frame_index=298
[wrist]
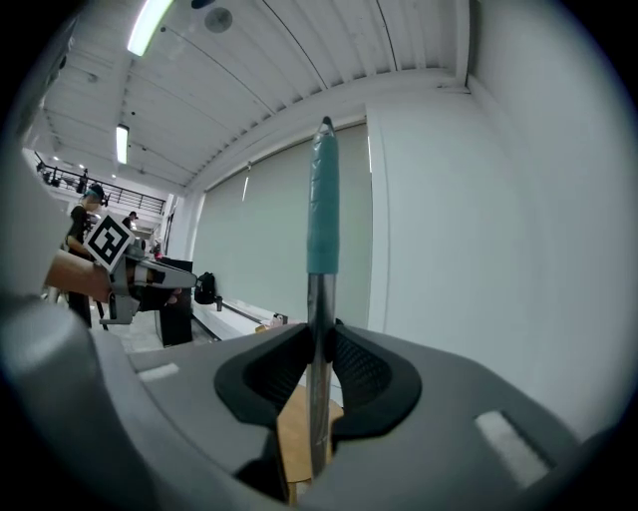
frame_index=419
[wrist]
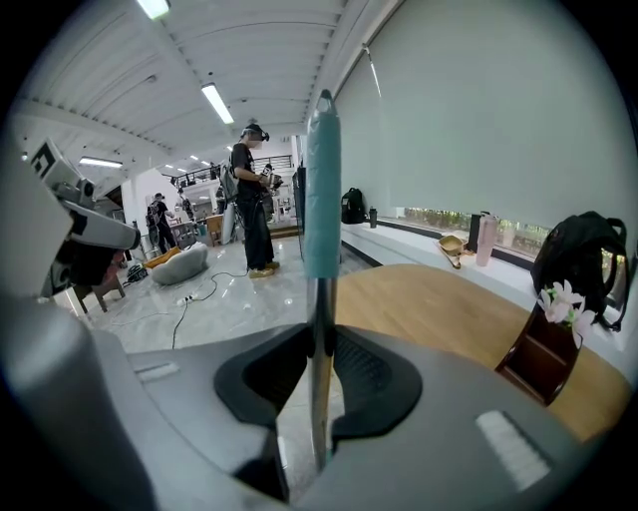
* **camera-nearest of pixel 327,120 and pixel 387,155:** Pixel 327,120
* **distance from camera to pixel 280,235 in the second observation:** 348cm
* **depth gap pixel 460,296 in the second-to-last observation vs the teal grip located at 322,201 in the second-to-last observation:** 51cm
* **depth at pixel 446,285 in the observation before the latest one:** 64cm
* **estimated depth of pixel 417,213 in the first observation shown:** 76cm
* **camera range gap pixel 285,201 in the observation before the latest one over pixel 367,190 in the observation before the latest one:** 35cm
